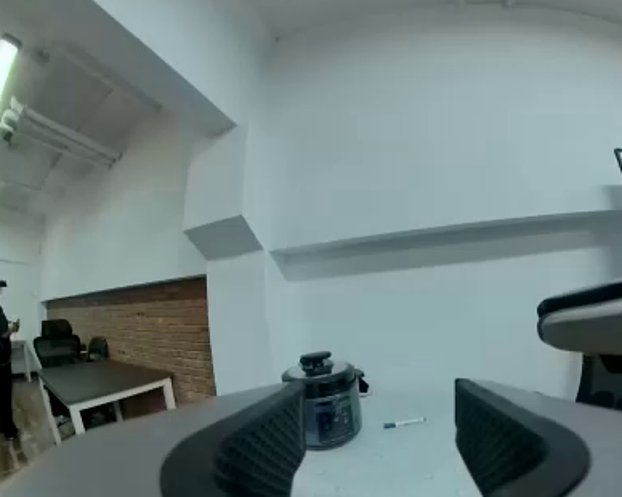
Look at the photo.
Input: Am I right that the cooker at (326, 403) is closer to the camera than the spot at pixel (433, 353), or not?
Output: yes
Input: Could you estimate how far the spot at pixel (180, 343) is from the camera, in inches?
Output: 63.7in from the camera.
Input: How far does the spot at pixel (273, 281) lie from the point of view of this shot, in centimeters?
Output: Estimated at 120.4cm.
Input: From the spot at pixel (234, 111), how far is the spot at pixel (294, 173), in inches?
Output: Looks like 18.3in.
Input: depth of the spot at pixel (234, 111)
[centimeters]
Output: Estimated at 120.7cm.
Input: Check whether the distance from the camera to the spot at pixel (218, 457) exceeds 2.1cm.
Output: yes
